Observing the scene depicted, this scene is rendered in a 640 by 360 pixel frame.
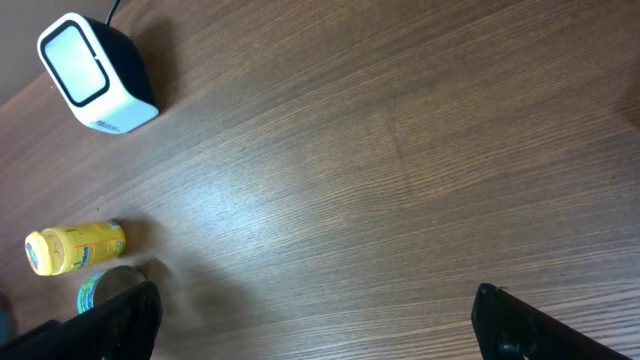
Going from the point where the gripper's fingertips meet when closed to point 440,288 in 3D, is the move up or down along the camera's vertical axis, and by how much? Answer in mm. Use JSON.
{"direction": "down", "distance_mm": 71}

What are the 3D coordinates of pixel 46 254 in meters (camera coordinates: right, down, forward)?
(-0.310, 0.086, 0.367)

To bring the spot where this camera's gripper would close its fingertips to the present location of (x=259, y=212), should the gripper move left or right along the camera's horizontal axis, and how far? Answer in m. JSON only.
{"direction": "left", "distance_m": 0.067}

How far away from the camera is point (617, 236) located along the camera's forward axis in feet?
0.866

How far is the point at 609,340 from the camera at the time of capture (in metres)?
0.267

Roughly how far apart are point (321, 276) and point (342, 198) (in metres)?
0.089

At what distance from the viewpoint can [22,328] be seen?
1.796 ft

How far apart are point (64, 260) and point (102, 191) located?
122mm

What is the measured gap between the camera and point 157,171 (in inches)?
17.18

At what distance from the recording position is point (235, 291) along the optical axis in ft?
1.297

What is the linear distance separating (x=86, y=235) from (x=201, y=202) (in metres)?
0.152

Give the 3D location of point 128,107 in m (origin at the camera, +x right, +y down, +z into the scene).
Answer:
(-0.230, -0.087, 0.393)

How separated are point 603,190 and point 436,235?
0.455 feet

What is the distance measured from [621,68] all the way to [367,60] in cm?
21.1

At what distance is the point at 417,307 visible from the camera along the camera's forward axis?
12.61 inches

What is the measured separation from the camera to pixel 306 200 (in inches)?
14.19

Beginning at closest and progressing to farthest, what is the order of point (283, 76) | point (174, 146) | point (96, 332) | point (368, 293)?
point (96, 332) → point (368, 293) → point (283, 76) → point (174, 146)

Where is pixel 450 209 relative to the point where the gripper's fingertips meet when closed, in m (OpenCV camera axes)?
(0.128, -0.006, 0.214)

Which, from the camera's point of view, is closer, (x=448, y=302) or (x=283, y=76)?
(x=448, y=302)

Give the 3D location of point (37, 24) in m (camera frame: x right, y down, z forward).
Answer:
(-0.398, -0.220, 0.458)

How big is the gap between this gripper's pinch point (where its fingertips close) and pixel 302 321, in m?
0.298

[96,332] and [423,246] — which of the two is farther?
[423,246]

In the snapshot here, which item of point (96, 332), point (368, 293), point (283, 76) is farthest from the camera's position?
point (283, 76)

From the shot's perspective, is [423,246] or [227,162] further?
[227,162]

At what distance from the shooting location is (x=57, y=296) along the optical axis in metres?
0.514

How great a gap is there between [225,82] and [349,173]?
192 millimetres

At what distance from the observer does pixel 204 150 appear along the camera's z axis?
408mm
